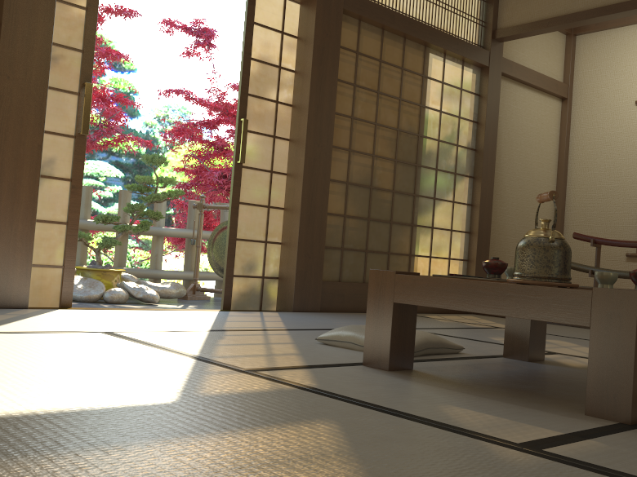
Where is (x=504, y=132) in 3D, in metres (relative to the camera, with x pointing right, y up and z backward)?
(1.75, 1.00, -6.74)

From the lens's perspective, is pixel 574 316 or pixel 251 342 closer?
pixel 574 316

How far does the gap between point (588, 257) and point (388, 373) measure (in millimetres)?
5243

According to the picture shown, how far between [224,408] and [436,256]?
4.62 m

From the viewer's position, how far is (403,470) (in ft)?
4.27

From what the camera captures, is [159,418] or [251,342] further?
[251,342]

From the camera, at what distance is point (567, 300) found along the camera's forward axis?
2.01m

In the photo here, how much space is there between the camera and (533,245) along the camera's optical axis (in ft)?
7.18

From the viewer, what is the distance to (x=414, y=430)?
1.63 metres

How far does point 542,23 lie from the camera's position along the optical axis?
20.0 ft

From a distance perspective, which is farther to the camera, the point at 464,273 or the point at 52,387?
the point at 464,273

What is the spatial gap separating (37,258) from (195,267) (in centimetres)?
316

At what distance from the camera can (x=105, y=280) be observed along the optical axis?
6279mm

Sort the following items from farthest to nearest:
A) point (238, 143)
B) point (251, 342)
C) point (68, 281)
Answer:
point (238, 143)
point (68, 281)
point (251, 342)

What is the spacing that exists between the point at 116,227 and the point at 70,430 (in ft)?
17.1

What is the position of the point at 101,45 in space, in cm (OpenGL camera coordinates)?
(-317, 283, -1071)

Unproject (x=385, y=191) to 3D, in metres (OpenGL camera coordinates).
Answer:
(0.54, 0.38, -5.75)

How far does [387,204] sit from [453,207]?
32.6 inches

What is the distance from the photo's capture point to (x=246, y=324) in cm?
383

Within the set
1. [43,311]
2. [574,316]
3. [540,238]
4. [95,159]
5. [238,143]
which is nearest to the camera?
[574,316]

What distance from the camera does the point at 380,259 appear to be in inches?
225

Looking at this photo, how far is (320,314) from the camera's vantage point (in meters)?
4.98

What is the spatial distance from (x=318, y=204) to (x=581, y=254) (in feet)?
10.9
